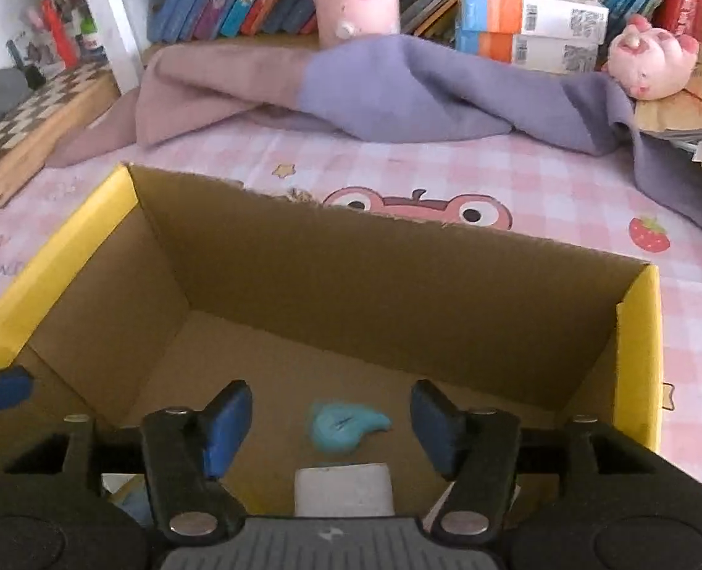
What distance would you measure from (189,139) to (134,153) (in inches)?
2.55

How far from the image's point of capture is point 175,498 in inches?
2.35

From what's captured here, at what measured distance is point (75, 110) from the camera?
0.479 meters

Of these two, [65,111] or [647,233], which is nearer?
[647,233]

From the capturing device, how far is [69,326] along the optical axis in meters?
0.199

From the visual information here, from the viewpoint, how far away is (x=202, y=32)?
0.527 meters

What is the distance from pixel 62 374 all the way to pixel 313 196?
0.767 feet

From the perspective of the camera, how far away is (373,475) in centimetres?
19.5

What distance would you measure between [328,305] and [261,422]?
77mm

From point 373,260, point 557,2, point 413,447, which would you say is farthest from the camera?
point 557,2

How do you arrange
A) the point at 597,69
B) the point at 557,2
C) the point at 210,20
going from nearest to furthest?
the point at 557,2 < the point at 597,69 < the point at 210,20

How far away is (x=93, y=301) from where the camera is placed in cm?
21.4

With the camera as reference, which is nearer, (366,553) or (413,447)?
(366,553)

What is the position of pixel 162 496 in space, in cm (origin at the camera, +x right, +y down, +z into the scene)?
(-2.8, 3.2, 6.0)

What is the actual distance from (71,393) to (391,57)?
0.371m

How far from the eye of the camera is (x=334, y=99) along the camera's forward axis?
0.386 meters

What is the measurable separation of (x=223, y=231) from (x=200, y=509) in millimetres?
176

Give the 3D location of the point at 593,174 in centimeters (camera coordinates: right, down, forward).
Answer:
(21.5, -9.6, 36.0)

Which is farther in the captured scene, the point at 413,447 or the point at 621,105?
the point at 621,105

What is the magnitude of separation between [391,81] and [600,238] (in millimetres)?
225

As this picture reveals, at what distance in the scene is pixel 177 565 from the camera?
46 mm

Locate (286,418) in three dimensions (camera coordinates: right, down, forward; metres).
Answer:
(-0.035, 0.074, 0.245)

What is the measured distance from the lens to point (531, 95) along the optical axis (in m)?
0.384
